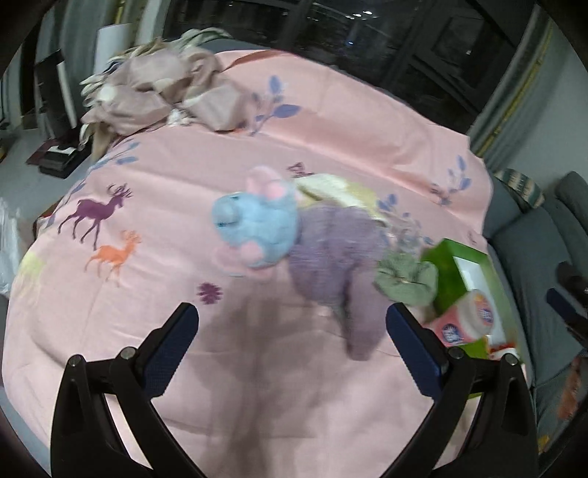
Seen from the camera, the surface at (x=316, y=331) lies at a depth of 9.1 in.
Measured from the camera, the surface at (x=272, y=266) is 10.5 in away.
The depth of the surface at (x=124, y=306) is 6.7 in.
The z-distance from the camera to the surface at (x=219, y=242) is 10.2 in.
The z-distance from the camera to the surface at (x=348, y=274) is 9.3 in.
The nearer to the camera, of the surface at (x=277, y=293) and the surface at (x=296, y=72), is the surface at (x=277, y=293).
